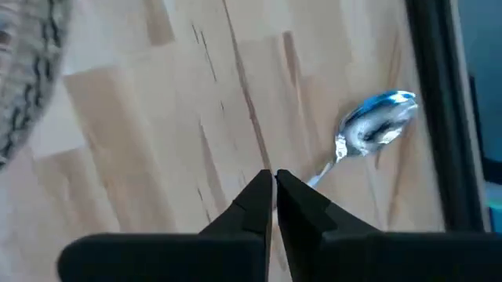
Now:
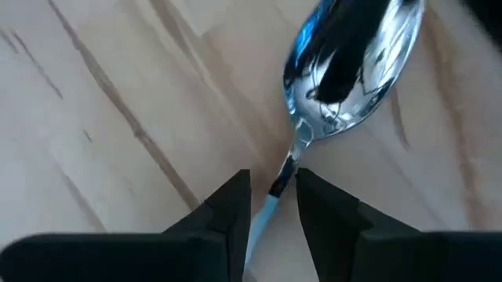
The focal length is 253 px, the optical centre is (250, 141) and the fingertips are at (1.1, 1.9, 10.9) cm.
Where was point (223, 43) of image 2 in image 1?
[316, 87]
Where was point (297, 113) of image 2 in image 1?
[343, 140]
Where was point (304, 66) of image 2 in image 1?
[358, 118]
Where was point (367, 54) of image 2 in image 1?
[386, 125]
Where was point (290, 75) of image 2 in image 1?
[350, 122]
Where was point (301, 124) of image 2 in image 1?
[345, 147]
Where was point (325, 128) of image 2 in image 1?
[355, 154]
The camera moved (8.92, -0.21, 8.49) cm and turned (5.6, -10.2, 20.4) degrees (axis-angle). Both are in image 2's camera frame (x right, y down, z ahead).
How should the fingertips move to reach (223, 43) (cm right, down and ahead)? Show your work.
Match in image 1: (316, 87)
Lens distortion: small
Without the rotation = (316, 87) rotated by (-5.6, 10.2, -20.4) degrees = (344, 81)
Shift in x = 344 - 223 = 121 px
Pixels from centre = 344 - 250 = 94 px
Depth = (focal length * move right - pixels from centre * move ahead) / shift = (253 * 8.92 - 94 * 8.49) / 121 = (2256.76 - 798.06) / 121 = 1458.7 / 121 = 12.1 cm
Right of the camera = (x - centre x) * depth / focal length = (223 - 250) * 12.1 / 253 = -1.3 cm
Down from the camera = (y - centre y) * depth / focal length = (43 - 141) * 12.1 / 253 = -4.7 cm
From the fingertips = (right, down, depth) - fingertips = (-1.3, -4.7, 12.1) - (1.1, 1.9, 10.9) = (-2.4, -6.6, 1.2) cm
Is that point where the fingertips would close? no
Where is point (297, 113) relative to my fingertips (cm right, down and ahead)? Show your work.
Match in image 1: (343, 140)
Lens distortion: small
Without the rotation = (343, 140) rotated by (-5.6, 10.2, -20.4) degrees = (395, 122)
Shift in x = 395 - 297 = 98 px
Pixels from centre = 395 - 250 = 145 px
Depth = (focal length * move right - pixels from centre * move ahead) / shift = (253 * 8.92 - 145 * 8.49) / 98 = (2256.76 - 1231.05) / 98 = 1025.71 / 98 = 10.5 cm
Right of the camera = (x - centre x) * depth / focal length = (297 - 250) * 10.5 / 253 = 2.0 cm
Down from the camera = (y - centre y) * depth / focal length = (113 - 141) * 10.5 / 253 = -1.2 cm
From the fingertips = (right, down, depth) - fingertips = (2.0, -1.2, 10.5) - (1.1, 1.9, 10.9) = (0.9, -3.1, -0.4) cm
Is that point where the fingertips would close? no
